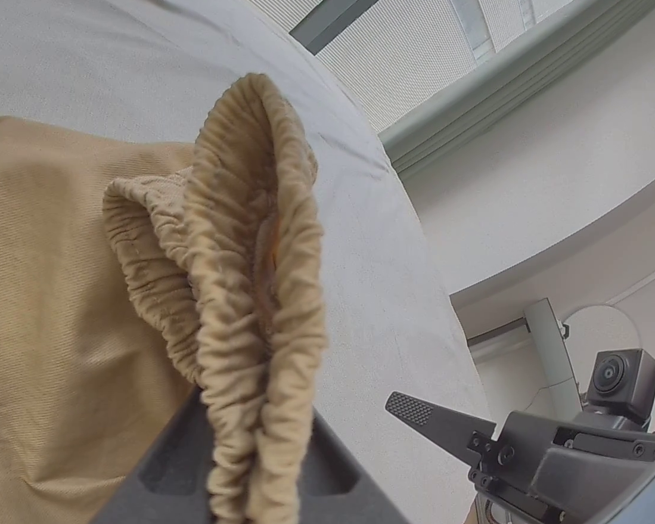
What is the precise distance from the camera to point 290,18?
1.028 meters

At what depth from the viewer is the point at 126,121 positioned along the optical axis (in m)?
0.204

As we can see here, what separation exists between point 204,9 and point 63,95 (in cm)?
46.0

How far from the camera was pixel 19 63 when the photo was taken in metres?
0.126

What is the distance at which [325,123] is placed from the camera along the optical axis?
2.230 feet

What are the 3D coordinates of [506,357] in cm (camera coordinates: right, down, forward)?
(138.3, 73.6, 228.3)

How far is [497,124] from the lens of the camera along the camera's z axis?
1650 millimetres

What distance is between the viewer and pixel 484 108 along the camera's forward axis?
1.522 metres

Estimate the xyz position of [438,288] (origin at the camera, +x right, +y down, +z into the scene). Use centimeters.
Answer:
(31.4, 7.8, 88.2)

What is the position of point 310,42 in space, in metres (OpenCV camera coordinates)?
(-0.024, -0.864, 1.052)

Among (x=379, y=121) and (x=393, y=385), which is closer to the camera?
(x=393, y=385)

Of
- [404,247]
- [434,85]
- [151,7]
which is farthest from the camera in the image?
[434,85]

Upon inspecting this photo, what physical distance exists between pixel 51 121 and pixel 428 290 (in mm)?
776

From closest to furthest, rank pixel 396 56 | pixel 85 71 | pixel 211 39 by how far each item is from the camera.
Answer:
pixel 85 71
pixel 211 39
pixel 396 56

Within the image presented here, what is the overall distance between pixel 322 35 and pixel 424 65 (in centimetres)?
59.0

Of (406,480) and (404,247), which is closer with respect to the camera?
(406,480)

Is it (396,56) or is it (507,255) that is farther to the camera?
(507,255)

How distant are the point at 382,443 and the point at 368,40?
139.3 cm

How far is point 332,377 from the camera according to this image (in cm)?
30.6

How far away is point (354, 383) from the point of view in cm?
33.5

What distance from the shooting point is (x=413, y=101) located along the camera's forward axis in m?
1.541

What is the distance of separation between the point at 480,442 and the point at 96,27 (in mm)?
469

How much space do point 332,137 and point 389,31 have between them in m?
0.873
